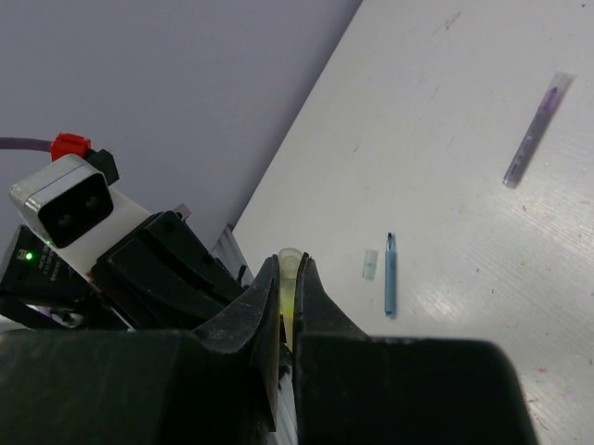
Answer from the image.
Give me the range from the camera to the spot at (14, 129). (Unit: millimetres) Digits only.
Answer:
592
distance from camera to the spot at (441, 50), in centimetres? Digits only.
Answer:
49.9
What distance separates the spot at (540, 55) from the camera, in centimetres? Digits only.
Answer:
38.6
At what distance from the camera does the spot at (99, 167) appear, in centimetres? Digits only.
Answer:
21.8
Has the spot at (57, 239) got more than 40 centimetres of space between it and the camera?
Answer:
Nope
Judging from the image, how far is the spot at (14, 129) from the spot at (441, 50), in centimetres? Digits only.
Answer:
67.7
